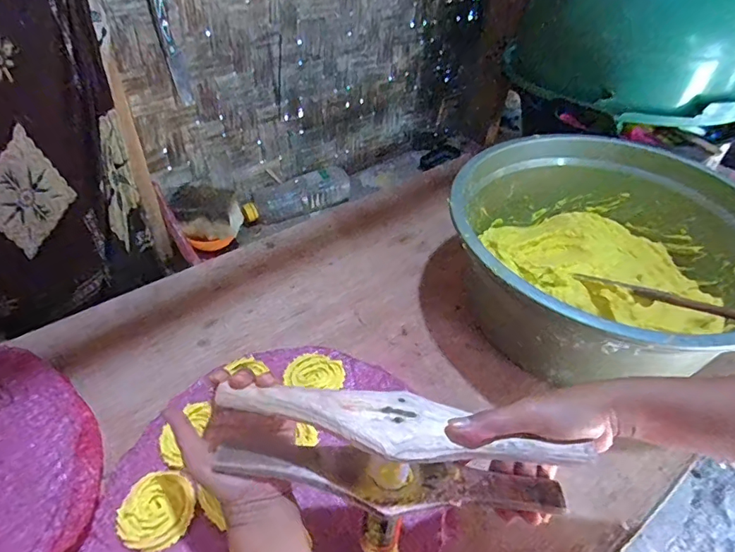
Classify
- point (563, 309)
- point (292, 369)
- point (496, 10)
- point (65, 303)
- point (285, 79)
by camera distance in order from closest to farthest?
point (563, 309), point (292, 369), point (65, 303), point (285, 79), point (496, 10)

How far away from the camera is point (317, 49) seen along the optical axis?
91.5 cm

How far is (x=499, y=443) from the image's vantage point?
0.36 meters

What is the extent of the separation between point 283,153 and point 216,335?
18.23 inches

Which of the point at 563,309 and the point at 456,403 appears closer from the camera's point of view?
the point at 563,309

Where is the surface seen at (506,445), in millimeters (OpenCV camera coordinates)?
(105, 127, 359)

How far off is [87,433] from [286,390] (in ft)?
0.97

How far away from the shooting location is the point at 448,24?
109.4cm

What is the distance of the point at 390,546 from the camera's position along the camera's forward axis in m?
0.48

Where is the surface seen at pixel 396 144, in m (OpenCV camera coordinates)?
(0.072, -0.324, 1.176)

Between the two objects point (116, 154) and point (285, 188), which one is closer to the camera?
point (116, 154)

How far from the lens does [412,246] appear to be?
84.9 cm

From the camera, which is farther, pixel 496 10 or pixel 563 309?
pixel 496 10

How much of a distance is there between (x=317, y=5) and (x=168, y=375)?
68.3 cm

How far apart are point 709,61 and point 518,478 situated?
726 mm

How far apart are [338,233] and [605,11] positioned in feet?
2.01

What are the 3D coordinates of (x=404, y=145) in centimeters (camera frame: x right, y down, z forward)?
(9.2, -32.5, 119.0)

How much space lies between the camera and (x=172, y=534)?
47.8cm

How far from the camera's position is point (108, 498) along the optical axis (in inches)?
19.72

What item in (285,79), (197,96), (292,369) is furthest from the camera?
(285,79)

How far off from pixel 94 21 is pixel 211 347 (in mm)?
423

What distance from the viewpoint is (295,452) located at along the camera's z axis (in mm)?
428

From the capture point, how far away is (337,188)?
3.329ft
